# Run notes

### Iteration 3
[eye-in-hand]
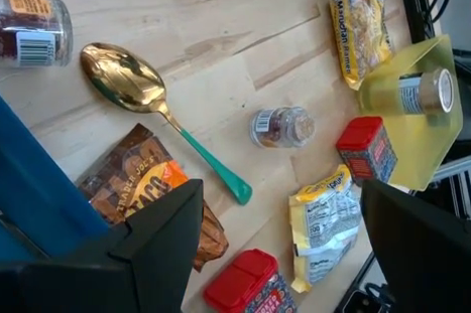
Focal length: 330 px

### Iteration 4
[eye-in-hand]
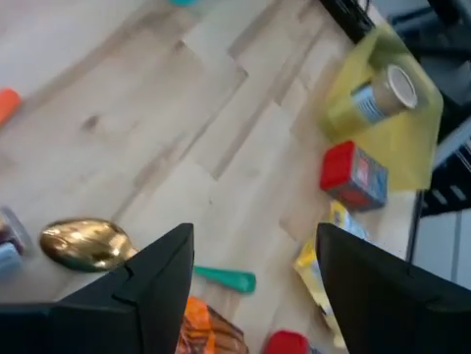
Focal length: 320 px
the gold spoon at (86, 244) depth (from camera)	239 mm
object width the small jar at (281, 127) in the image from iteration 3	38 mm
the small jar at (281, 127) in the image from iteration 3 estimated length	65 mm
